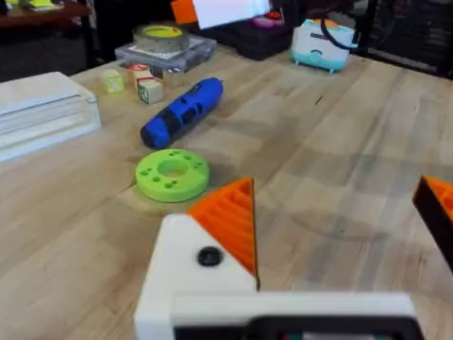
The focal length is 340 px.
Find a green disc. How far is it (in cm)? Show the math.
Pixel: (171, 171)
Opposite edges: (135, 175), (208, 175)
Size in the image = 208 - 135 = 73 px
Physical size: about 8.6 cm
Distance from the camera = focal length * physical size / size in the image = 340 * 8.6 / 73 = 40.1 cm
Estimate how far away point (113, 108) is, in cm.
56.9
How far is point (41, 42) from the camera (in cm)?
299.0
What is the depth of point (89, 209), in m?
0.384
